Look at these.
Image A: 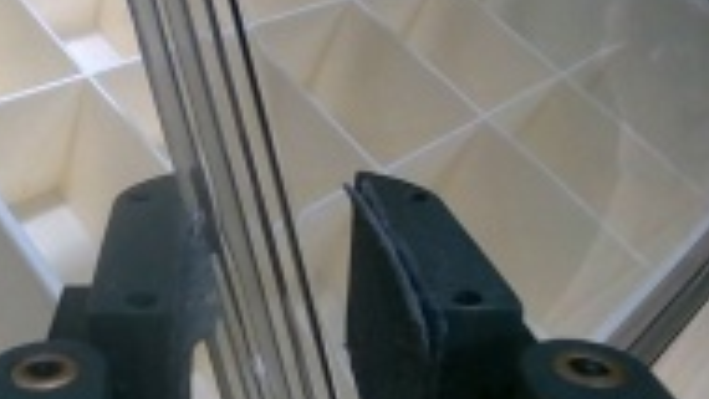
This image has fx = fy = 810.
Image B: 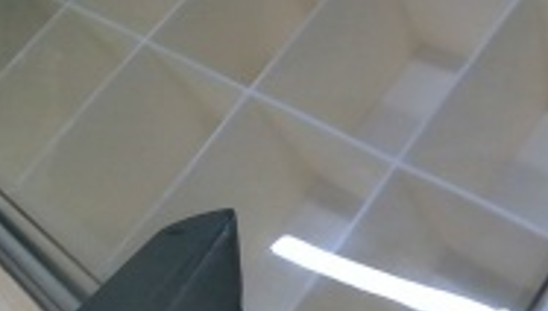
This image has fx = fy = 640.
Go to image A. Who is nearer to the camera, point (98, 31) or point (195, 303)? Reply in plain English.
point (195, 303)
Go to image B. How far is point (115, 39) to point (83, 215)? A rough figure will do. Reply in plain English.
Close to 6 centimetres.
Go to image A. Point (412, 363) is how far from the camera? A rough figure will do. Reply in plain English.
It's about 8 centimetres away.
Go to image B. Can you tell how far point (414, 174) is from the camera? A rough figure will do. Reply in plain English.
The depth is 15 centimetres.
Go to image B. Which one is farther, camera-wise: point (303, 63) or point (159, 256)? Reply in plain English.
That's point (303, 63).
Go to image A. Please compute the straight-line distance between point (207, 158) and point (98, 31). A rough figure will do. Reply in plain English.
About 22 centimetres apart.
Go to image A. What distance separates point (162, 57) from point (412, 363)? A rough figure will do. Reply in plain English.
They're about 4 centimetres apart.
